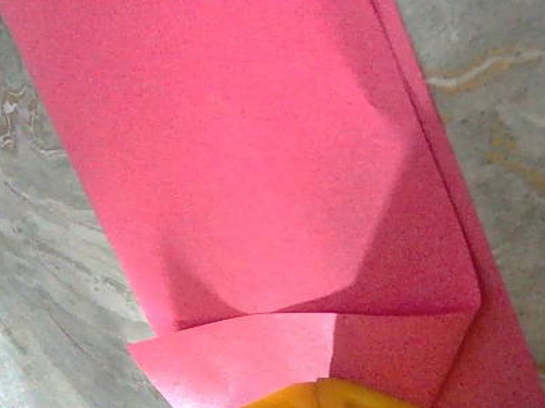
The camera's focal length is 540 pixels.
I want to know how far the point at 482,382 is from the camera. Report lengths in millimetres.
67 mm.

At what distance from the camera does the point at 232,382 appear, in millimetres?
116 mm.

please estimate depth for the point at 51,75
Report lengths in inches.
5.0 in.

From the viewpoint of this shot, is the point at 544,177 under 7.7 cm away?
Yes.

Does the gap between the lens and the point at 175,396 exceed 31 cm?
No.

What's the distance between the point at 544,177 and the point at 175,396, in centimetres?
10.8 cm.

